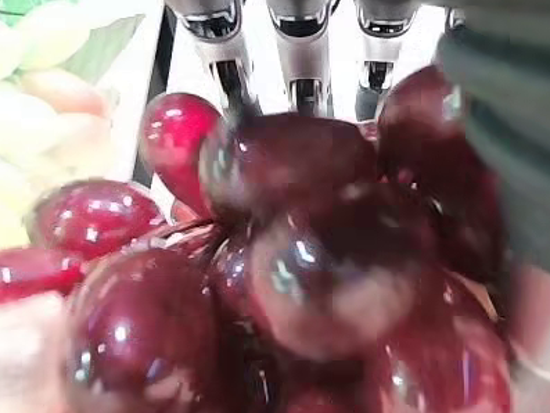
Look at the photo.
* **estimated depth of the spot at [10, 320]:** 8 cm
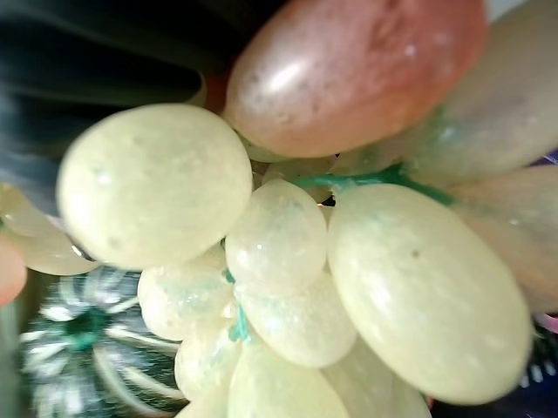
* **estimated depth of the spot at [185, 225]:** 6 cm
